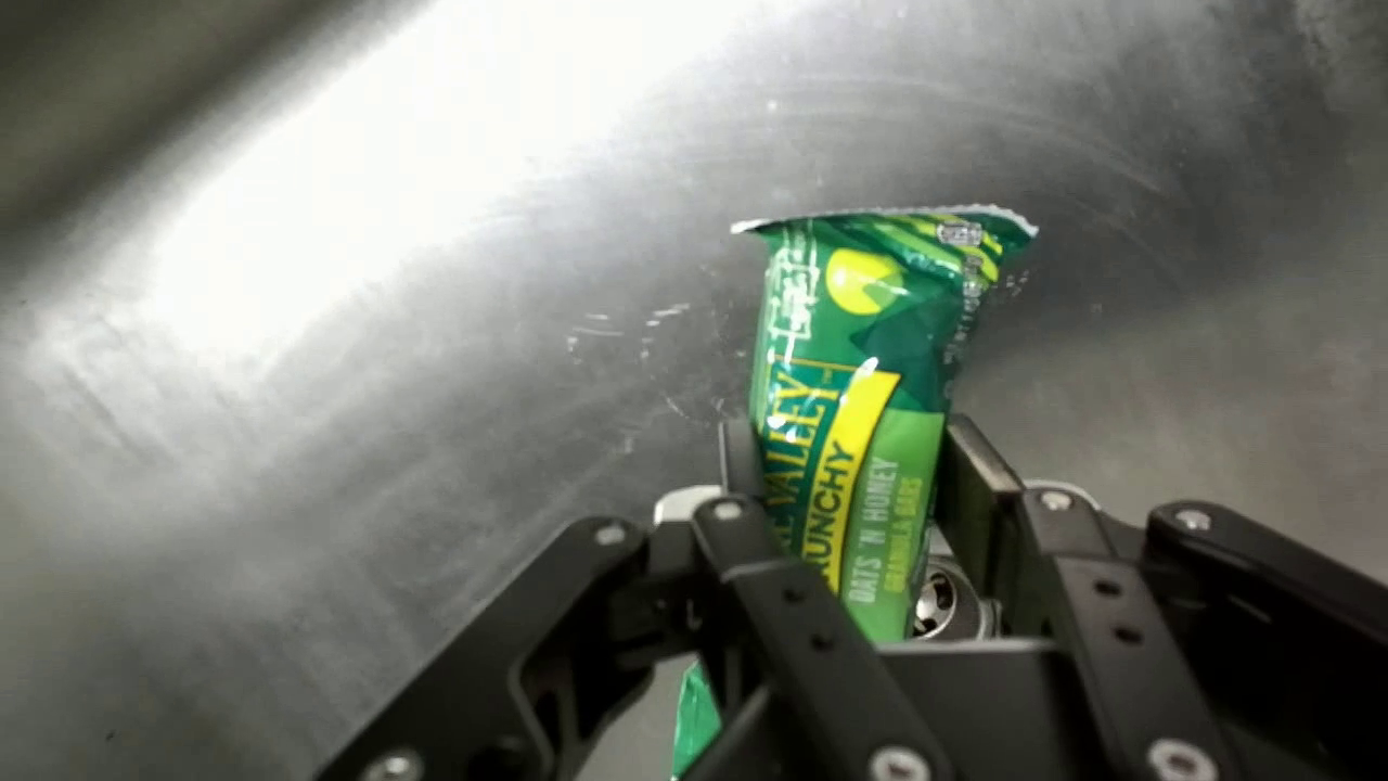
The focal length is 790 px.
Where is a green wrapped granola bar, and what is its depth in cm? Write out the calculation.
Location: (856, 324)
Endpoints: (883, 211), (917, 597)
Apparent span = sqrt((917 - 883)^2 + (597 - 211)^2) = 387 px
True span ≈ 7.6 cm
Depth = focal length * true span / apparent span = 790 * 7.6 / 387 = 15.5 cm
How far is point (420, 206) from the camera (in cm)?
21.1
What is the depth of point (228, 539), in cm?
23.8
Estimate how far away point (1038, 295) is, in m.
0.211
